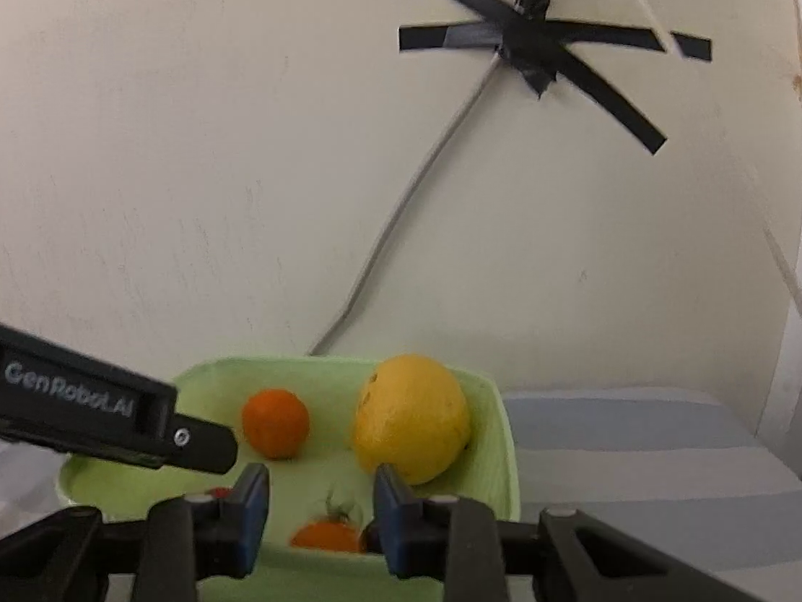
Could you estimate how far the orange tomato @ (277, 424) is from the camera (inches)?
11.1 inches

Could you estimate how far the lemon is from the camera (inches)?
9.3 inches

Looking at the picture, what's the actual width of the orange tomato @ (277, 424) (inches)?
1.4 inches

